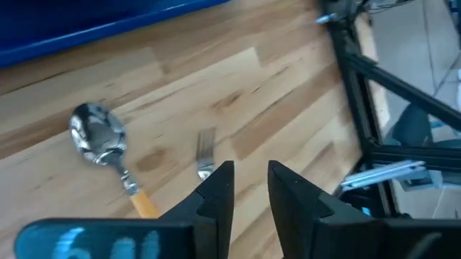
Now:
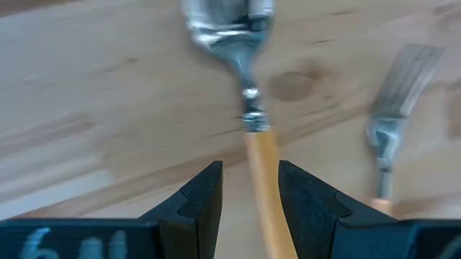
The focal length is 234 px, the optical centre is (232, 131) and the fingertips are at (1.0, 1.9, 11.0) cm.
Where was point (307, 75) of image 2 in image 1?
[157, 153]
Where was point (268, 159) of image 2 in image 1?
[144, 205]
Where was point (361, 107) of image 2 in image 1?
[190, 160]
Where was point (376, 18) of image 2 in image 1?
[184, 117]
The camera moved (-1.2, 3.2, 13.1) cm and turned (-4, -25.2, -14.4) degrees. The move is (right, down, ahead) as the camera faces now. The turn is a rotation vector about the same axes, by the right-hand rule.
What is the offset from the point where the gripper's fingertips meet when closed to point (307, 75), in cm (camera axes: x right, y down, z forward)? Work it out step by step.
In image 1: (157, 153)
Lens distortion: small
Without the rotation = (157, 153) rotated by (4, 25.2, 14.4) degrees = (261, 130)
Parallax in y = 130 - 75 = 55 px
Pixels from centre = 130 - 131 = -1 px
Depth = (focal length * move down - pixels from centre * move ahead) / parallax = (234 * 3.2 - (-1) * 13.1) / 55 = (748.8 - (-13.1)) / 55 = 761.9 / 55 = 13.9 cm
Right of the camera = (x - centre x) * depth / focal length = (307 - 232) * 13.9 / 234 = 4.5 cm
Down from the camera = (y - centre y) * depth / focal length = (75 - 131) * 13.9 / 234 = -3.3 cm
From the fingertips = (right, down, depth) - fingertips = (4.5, -3.3, 13.9) - (1.0, 1.9, 11.0) = (3.5, -5.2, 2.9) cm
If I closed now, would that point be between the fingertips? no
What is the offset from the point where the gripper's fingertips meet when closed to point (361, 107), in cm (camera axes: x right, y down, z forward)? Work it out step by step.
In image 1: (190, 160)
Lens distortion: small
Without the rotation = (190, 160) rotated by (4, 25.2, 14.4) degrees = (290, 145)
Parallax in x = 290 - 361 = -71 px
Pixels from centre = 290 - 232 = 58 px
Depth = (focal length * move right - pixels from centre * move ahead) / parallax = (234 * (-1.2) - 58 * 13.1) / (-71) = (-280.8 - 759.8) / (-71) = -1040.6 / (-71) = 14.7 cm
Right of the camera = (x - centre x) * depth / focal length = (361 - 232) * 14.7 / 234 = 8.1 cm
Down from the camera = (y - centre y) * depth / focal length = (107 - 131) * 14.7 / 234 = -1.5 cm
From the fingertips = (right, down, depth) - fingertips = (8.1, -1.5, 14.7) - (1.0, 1.9, 11.0) = (7.1, -3.4, 3.7) cm
If I closed now, would that point be between the fingertips? no
